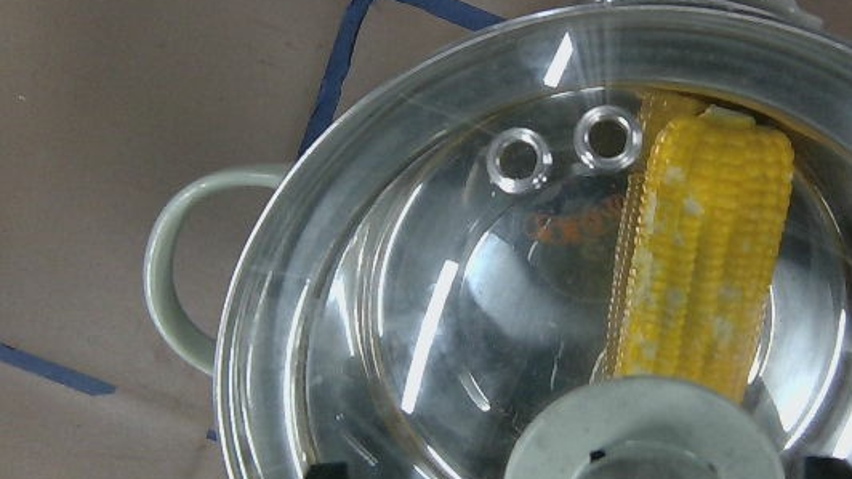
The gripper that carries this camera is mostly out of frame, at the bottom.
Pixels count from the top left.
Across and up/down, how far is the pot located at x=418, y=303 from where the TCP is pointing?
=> The lateral and vertical move bringing the gripper in line with the pot is 2.1 inches to the left and 0.0 inches up.
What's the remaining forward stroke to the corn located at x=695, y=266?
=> Counting only the direction the gripper points, the corn located at x=695, y=266 is ahead of the jaw tips by 3.6 inches.
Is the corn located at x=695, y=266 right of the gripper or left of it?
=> Aligning the TCP with the corn located at x=695, y=266 requires a shift to the right.
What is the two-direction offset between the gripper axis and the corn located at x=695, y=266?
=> In the end effector's frame, pointing the fingers straight at the corn located at x=695, y=266 calls for a shift of 1.9 inches to the right and 1.1 inches up.
